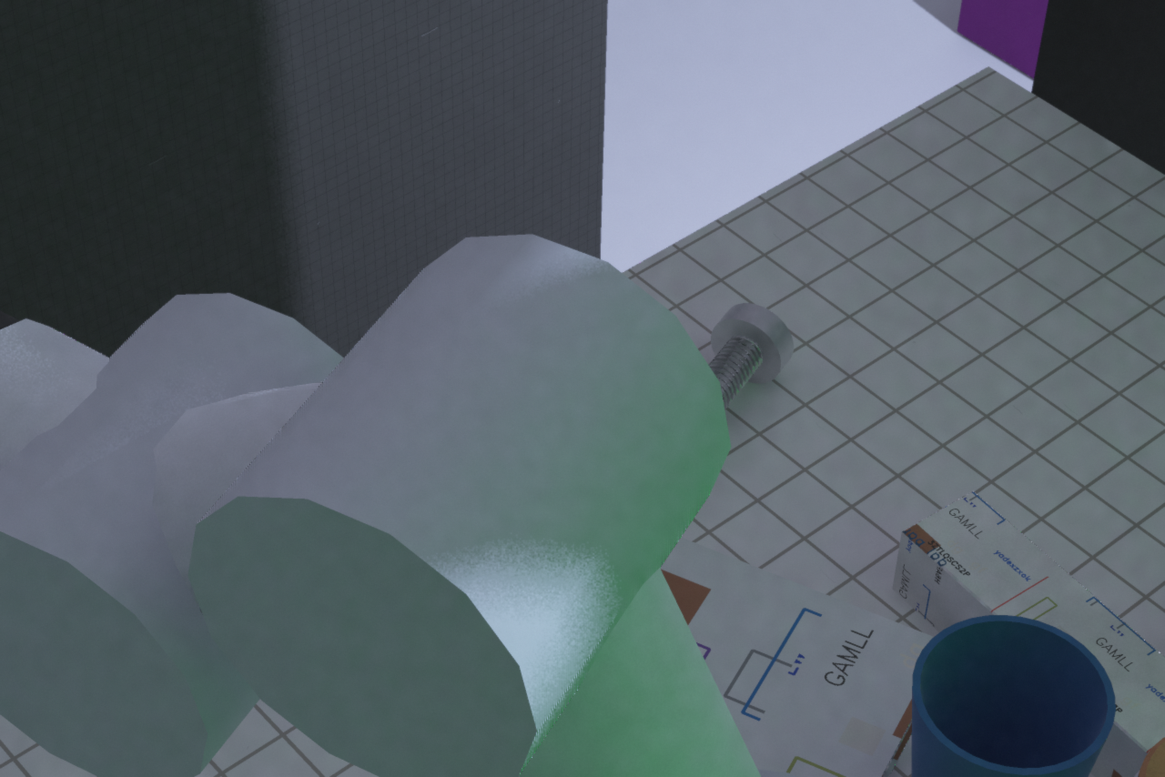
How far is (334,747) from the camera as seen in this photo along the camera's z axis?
616mm

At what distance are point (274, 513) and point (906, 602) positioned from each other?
0.513m

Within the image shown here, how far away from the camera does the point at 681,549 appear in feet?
3.344

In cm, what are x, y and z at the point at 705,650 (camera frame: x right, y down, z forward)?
(5.2, 11.1, 97.8)

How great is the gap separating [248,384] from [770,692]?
14.23 inches

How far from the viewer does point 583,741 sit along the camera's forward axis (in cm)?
60.8

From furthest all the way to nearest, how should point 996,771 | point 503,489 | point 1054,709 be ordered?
1. point 1054,709
2. point 996,771
3. point 503,489

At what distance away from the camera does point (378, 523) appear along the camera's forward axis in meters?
0.544

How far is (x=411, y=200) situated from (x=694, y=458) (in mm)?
973

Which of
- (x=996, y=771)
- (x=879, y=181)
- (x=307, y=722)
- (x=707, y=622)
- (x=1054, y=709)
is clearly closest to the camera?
(x=307, y=722)

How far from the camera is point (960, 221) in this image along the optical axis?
120.8cm

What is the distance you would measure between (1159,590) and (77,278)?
2.261 feet

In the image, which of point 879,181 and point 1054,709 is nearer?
point 1054,709

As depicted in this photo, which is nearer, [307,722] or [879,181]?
[307,722]

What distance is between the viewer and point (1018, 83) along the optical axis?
96.81 inches

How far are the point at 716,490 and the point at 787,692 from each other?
0.436ft

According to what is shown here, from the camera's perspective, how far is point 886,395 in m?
1.114

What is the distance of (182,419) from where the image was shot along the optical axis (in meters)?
0.659

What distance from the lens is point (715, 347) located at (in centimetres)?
111.5

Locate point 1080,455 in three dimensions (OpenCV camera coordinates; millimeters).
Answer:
(234, 31, 1087)

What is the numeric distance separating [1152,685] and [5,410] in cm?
49.3

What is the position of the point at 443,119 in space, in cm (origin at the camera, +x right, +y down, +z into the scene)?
(-9.2, -17.9, 154.2)
